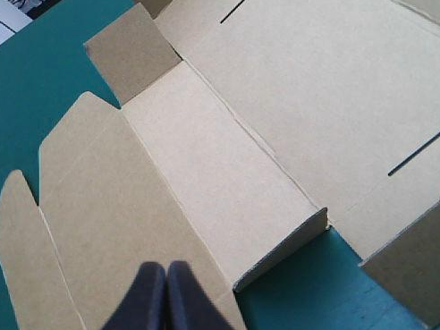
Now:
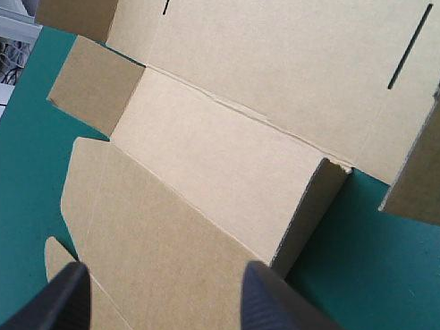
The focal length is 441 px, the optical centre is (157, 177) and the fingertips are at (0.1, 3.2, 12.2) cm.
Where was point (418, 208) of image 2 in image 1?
[386, 277]
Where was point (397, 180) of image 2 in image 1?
[384, 248]
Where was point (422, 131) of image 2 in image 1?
[419, 220]
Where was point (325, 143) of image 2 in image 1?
[315, 196]
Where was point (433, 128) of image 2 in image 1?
[428, 220]
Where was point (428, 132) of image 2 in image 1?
[423, 222]
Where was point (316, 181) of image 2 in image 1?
[305, 227]
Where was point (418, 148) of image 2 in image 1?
[410, 231]
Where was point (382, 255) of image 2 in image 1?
[323, 305]
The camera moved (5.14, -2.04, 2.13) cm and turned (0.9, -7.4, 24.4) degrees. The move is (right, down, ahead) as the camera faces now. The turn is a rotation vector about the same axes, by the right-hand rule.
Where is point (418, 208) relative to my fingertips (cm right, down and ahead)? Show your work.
Same point in image 1: (386, 277)
Lens distortion: small
Without the rotation = (386, 277) rotated by (-0.9, 7.4, -24.4) degrees = (488, 168)
Disparity in x = 488 - 418 = 70 px
Pixels from centre = 488 - 157 = 331 px
Depth = (focal length × move right - pixels from centre × move ahead) / disparity = (441 × 5.14 - 331 × 2.13) / 70 = (2266.74 - 705.03) / 70 = 1561.71 / 70 = 22.3 cm
Right of the camera = (x - centre x) × depth / focal length = (418 - 157) × 22.3 / 441 = 13.2 cm
Down from the camera = (y - centre y) × depth / focal length = (208 - 177) × 22.3 / 441 = 1.6 cm
Offset = (right, down, depth) - fingertips = (13.2, 1.6, 22.3) - (0.1, 3.2, 12.2) = (13.1, -1.6, 10.1) cm
Between the fingers? no
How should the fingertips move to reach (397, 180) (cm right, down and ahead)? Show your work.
Same point in image 1: (384, 248)
Lens distortion: small
Without the rotation = (384, 248) rotated by (-0.9, 7.4, -24.4) degrees = (472, 140)
Disparity in x = 472 - 397 = 75 px
Pixels from centre = 472 - 157 = 315 px
Depth = (focal length × move right - pixels from centre × move ahead) / disparity = (441 × 5.14 - 315 × 2.13) / 75 = (2266.74 - 670.95) / 75 = 1595.79 / 75 = 21.3 cm
Right of the camera = (x - centre x) × depth / focal length = (397 - 157) × 21.3 / 441 = 11.6 cm
Down from the camera = (y - centre y) × depth / focal length = (180 - 177) × 21.3 / 441 = 0.1 cm
Offset = (right, down, depth) - fingertips = (11.6, 0.1, 21.3) - (0.1, 3.2, 12.2) = (11.5, -3.1, 9.1) cm
Between the fingers? no
